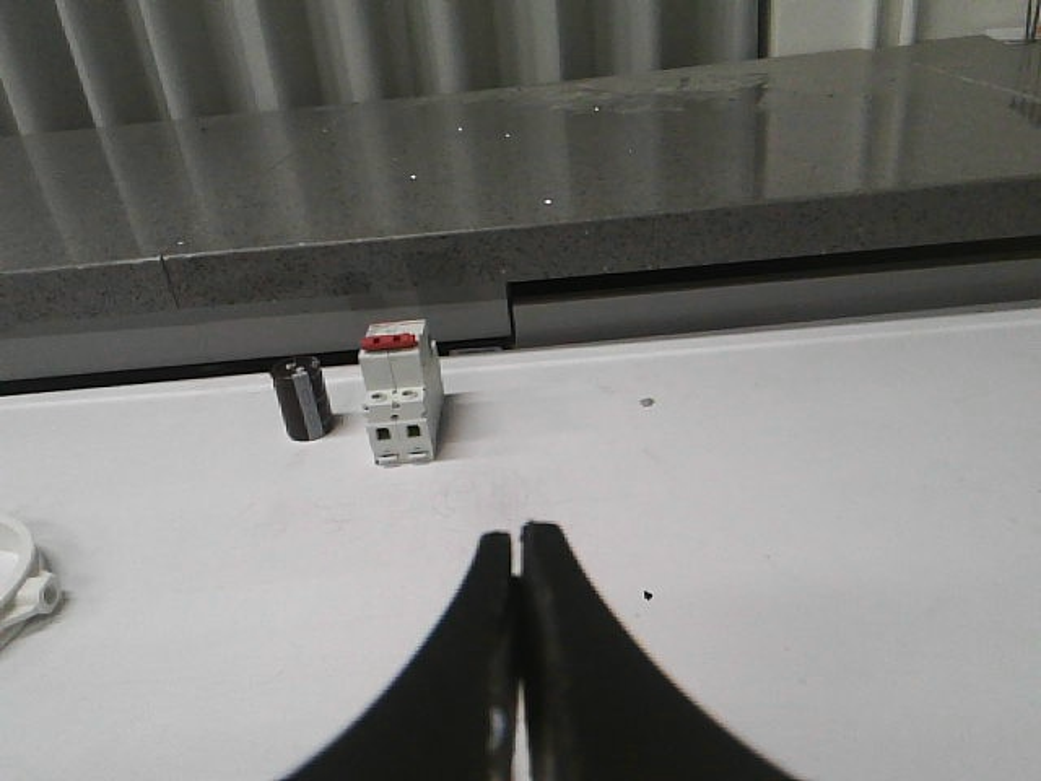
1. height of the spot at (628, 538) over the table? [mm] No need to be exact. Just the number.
0
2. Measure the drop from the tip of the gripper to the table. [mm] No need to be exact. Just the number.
179
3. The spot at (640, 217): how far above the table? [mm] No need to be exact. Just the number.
94
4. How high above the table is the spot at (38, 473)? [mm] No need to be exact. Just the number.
0
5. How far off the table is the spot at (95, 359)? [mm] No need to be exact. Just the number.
19
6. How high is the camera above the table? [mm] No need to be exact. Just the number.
262
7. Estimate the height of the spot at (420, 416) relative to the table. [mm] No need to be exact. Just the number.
31
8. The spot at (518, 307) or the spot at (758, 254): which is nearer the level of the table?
spot at (518, 307)
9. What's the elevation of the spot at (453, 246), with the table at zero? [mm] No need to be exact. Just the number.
87
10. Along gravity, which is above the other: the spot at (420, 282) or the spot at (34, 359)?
spot at (420, 282)
